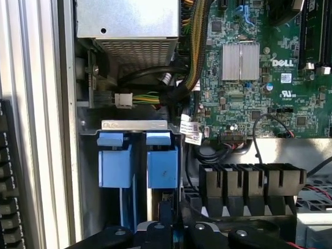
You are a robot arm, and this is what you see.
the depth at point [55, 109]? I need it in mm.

320 millimeters.

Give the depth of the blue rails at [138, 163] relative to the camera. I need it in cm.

20.1 centimeters.

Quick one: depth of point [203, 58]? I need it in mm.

224 millimeters.

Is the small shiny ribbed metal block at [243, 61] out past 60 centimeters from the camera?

No.

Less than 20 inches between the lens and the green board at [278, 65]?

Yes.

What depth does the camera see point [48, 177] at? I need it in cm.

32.7 centimeters.

